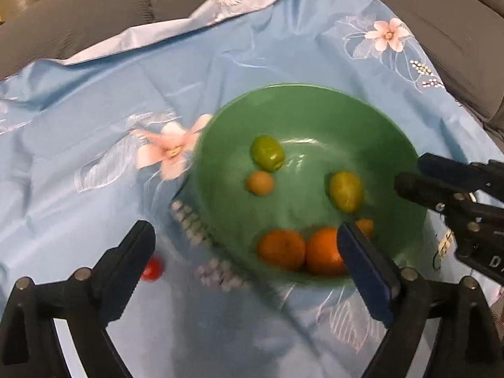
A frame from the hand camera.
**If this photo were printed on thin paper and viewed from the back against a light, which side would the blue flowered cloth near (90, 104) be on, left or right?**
right

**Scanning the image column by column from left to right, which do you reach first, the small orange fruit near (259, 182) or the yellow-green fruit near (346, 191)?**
the small orange fruit

